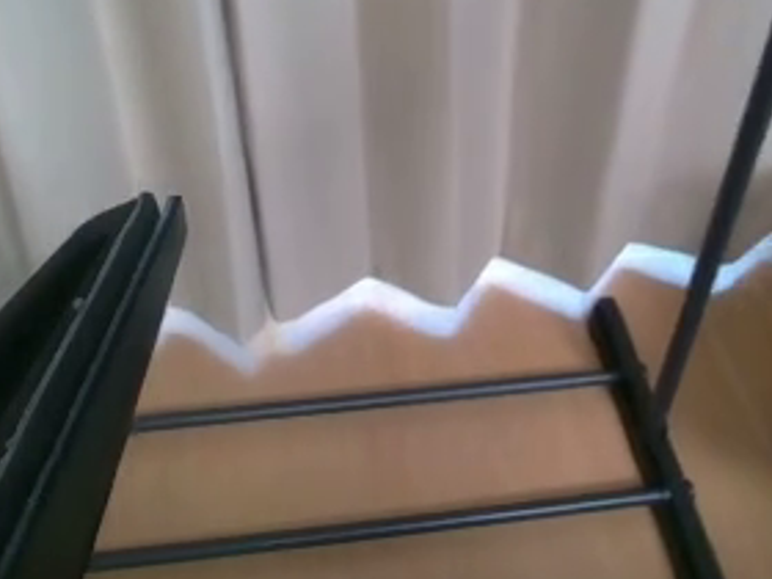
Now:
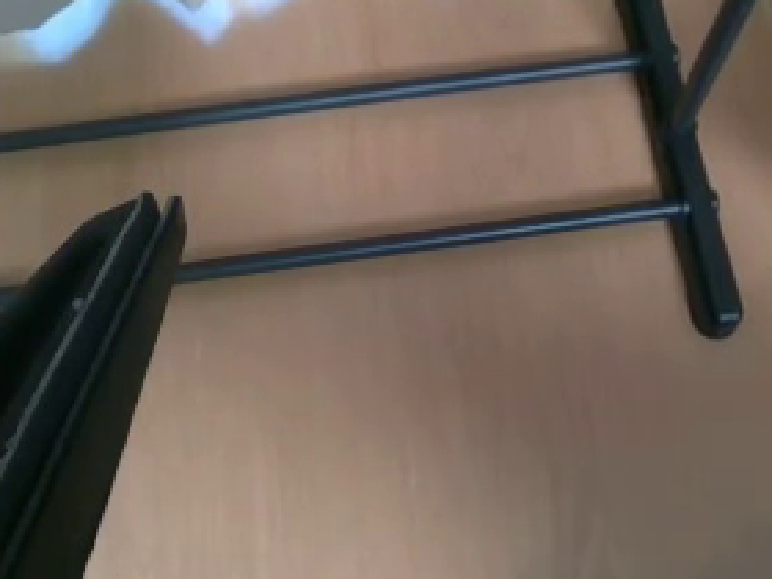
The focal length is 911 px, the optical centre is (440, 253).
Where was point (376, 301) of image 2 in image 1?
out of view
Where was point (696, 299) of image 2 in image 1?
[683, 578]
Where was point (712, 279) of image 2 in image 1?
[696, 558]
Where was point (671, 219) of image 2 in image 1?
[654, 505]
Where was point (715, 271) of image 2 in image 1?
[697, 554]
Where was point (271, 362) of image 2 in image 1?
out of view
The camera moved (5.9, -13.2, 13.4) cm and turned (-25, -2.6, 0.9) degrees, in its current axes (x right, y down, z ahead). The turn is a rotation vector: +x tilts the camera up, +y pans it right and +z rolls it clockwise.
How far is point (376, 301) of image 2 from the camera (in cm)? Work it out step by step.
In image 1: out of view, so can't triangulate
Depth by eye ≈ 86.2 cm
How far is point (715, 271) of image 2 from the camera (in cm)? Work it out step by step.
In image 1: (697, 554)
Lens distortion: small
With the camera's turn undone = (697, 554) rotated by (25, 2.6, -0.9) degrees = (732, 143)
Parallax in y = 143 − 271 = -128 px
Pixels from centre = 143 − 253 = -110 px
Depth = (focal length × move down − pixels from centre × move ahead) / parallax = (911 × (-13.2) − (-110) × 13.4) / (-128) = (-12025.2 − (-1474)) / (-128) = -10551.2 / (-128) = 82.4 cm
